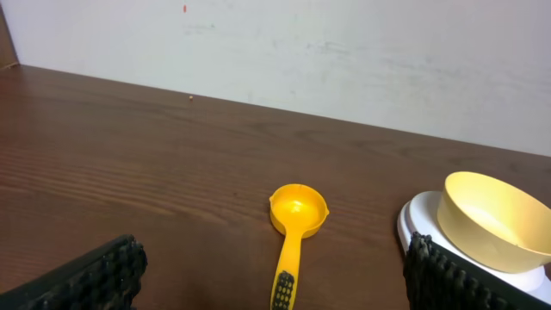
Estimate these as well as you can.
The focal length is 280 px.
From where the fingers are now, what move reaches the white scale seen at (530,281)? Give all three directions.
[A] right: 9.5 inches; up: 6.0 inches; forward: 4.5 inches
[B] left: 9.5 inches; up: 6.0 inches; forward: 4.5 inches
[C] right: 9.5 inches; down: 6.0 inches; forward: 4.5 inches
[D] left: 9.5 inches; down: 6.0 inches; forward: 4.5 inches
[C]
How far sideways must you move the gripper to be aligned with the pale-yellow bowl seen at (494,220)?
[A] left: 10.1 inches
[B] right: 10.1 inches
[B]
I need to center on the yellow scoop seen at (299,211). Shift left or right?
[A] left
[B] right
[B]
Distance from the jaw tips to the pale-yellow bowl along the approach axis?
[A] 75.5 inches
[B] 7.5 inches
[C] 16.2 inches
[D] 35.0 inches
[B]
